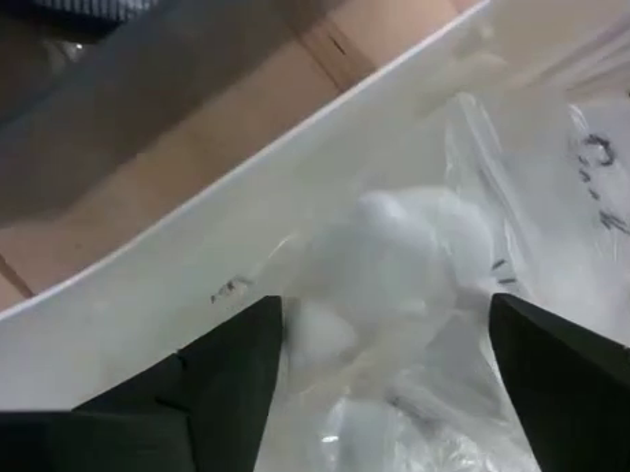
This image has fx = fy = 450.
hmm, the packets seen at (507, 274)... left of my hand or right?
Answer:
Right
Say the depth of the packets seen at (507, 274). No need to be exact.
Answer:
About 12 cm
